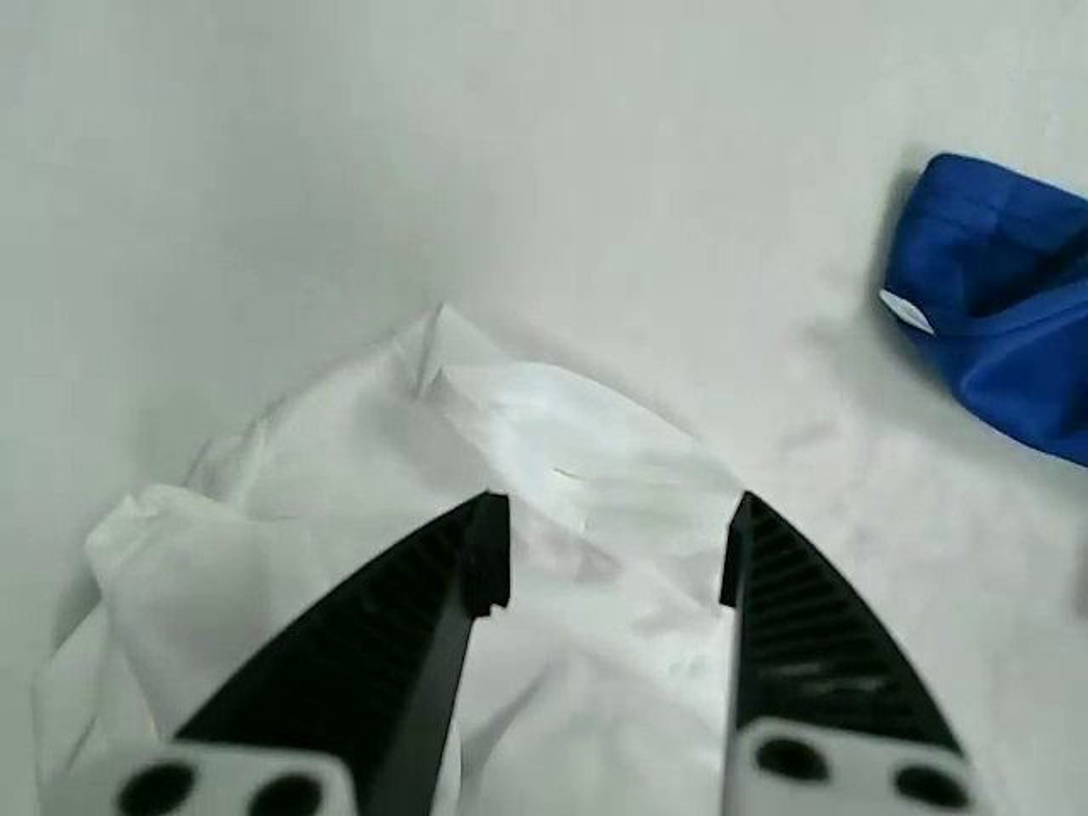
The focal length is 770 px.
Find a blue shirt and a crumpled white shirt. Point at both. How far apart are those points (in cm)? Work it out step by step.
Blue shirt: at (1012, 289), depth ≈ 22.0 cm
Crumpled white shirt: at (561, 442), depth ≈ 24.4 cm
Offset in the image plane ≈ 13.5 cm
Depth offset = 24.4 − 22.0 = 2.4 cm
Distance = √(offset in the image plane² + depth offset²) = √(13.5² + 2.4²) = 13.7 cm
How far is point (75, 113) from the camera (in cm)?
29.1
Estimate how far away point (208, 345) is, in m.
0.27
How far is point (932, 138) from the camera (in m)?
0.24
